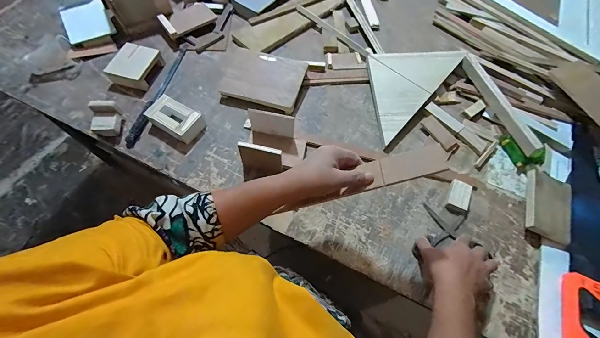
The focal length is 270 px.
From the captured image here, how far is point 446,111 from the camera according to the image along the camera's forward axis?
64.4 cm

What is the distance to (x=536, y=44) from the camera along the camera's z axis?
0.733 metres

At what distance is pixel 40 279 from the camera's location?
171mm

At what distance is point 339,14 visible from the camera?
0.789 m

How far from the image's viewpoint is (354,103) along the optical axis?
65.3cm

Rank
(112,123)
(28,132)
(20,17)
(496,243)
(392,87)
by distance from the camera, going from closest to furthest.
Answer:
(496,243)
(112,123)
(392,87)
(20,17)
(28,132)

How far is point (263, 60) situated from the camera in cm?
64.6

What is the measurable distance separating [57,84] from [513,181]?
42.90 inches

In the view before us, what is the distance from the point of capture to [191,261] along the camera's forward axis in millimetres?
275

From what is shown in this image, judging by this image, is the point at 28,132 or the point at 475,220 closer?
the point at 475,220

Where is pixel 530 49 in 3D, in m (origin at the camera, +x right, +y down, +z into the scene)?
(0.615, -0.317, 0.721)

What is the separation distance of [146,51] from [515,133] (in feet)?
2.835

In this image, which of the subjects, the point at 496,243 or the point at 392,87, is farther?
the point at 392,87

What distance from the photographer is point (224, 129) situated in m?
0.617

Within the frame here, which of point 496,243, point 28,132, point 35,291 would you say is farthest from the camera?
point 28,132

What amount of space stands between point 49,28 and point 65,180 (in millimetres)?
1090

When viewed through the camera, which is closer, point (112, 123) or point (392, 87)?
point (112, 123)

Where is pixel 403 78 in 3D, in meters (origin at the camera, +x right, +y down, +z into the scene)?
(0.254, -0.221, 0.662)

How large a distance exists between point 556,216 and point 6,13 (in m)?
1.447

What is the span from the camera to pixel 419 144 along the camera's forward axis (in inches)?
23.76

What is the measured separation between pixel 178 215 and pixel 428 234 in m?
0.445

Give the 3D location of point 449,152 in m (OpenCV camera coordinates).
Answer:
(0.326, -0.036, 0.592)

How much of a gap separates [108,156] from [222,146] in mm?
1286
